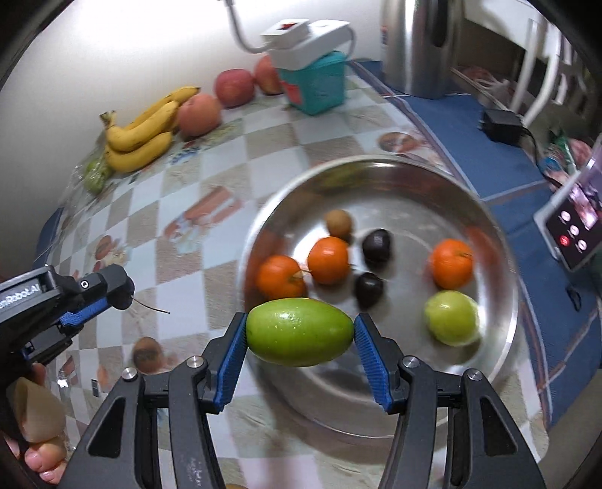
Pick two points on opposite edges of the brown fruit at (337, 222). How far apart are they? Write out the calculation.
True size ≈ 2.6 cm
Edges: (324, 217), (353, 229)
Size in pixels = √((353 - 324)² + (229 - 217)²) = 31 px
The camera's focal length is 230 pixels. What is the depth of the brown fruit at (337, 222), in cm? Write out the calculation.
Distance from the camera = focal length × true size / size in pixels = 230 × 2.6 / 31 = 19.3 cm
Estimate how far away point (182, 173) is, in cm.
27.6
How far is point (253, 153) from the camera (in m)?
0.263
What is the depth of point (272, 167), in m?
0.247
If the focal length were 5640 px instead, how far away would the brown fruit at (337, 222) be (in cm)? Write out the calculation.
Distance from the camera = focal length × true size / size in pixels = 5640 × 2.6 / 31 = 473.0 cm
